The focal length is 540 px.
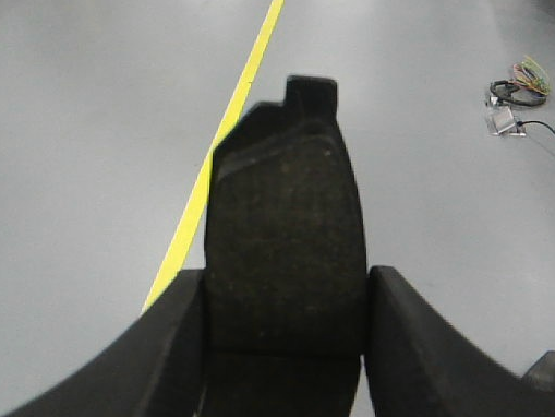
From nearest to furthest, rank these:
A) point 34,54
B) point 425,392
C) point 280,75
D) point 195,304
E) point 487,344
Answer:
point 425,392 < point 195,304 < point 487,344 < point 280,75 < point 34,54

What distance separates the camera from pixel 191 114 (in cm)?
194.4

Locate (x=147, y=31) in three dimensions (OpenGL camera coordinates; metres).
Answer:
(-0.597, 0.817, -2.452)

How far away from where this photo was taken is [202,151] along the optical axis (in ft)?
5.847

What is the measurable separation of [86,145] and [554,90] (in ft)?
5.677

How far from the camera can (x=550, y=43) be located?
2.315 metres

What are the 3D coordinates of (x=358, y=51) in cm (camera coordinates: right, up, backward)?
(34.6, 67.3, -227.3)

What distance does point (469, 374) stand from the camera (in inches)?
3.11

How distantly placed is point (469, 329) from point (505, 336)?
0.080m

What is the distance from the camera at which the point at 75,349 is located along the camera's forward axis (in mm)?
1258

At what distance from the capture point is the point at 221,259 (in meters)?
0.118

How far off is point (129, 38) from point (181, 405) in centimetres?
252.2

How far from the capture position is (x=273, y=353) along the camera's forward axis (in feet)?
0.405

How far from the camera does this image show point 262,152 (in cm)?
11.9

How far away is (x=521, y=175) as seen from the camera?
1679 millimetres

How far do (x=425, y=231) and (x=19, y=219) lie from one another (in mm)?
1151

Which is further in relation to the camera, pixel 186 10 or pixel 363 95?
pixel 186 10

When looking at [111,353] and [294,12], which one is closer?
[111,353]

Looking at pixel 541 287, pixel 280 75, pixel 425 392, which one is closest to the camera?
pixel 425 392

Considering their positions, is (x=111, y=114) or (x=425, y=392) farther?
(x=111, y=114)

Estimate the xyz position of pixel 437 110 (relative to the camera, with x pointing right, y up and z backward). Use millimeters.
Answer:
(584, 356, -1941)

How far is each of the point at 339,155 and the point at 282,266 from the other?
0.090 ft

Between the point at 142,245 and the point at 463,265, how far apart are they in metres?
0.859
